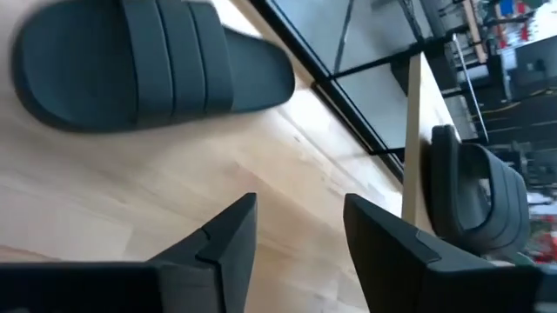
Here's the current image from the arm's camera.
If the image centre were the origin and the x-axis pointed right, would the black slide at (128, 64)'s x value be negative or positive?
=> Negative.
With 12 o'clock as straight ahead, which is closer to the direction of the strap at (153, 75) for a viewer in front of the camera looking back at it: 3 o'clock or 9 o'clock?
=> 3 o'clock.
